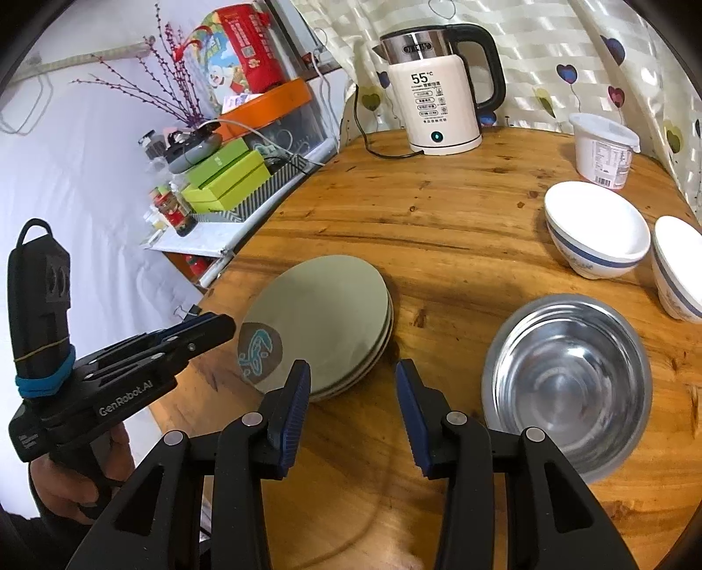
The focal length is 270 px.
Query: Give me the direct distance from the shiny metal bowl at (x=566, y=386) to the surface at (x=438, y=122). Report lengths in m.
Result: 0.415 m.
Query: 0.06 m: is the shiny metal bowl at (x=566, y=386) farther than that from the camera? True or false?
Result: True.
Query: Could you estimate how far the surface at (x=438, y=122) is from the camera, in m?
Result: 0.360 m.
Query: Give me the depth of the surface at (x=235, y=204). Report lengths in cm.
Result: 52.8 cm.
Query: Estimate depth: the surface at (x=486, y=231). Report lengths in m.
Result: 0.262 m.
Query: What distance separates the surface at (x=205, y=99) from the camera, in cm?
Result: 64.2 cm.
